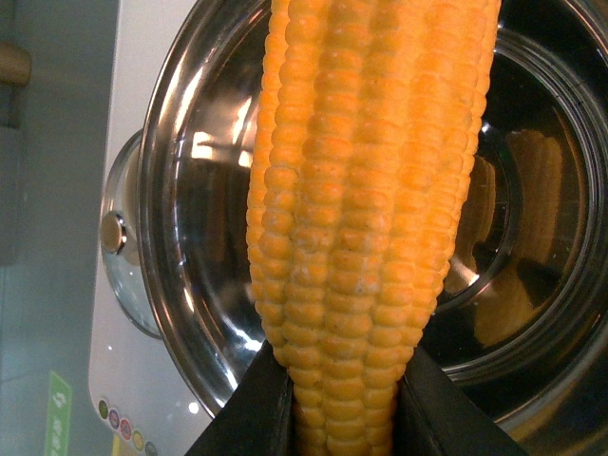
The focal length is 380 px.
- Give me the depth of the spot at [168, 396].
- around 444 mm
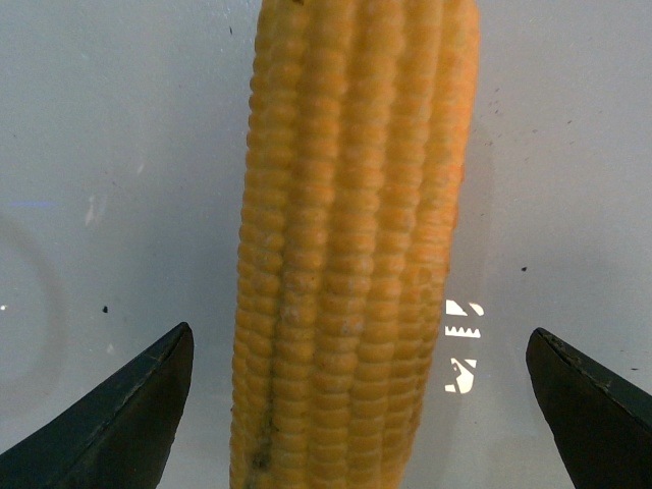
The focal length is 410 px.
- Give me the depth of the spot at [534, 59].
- around 116 mm
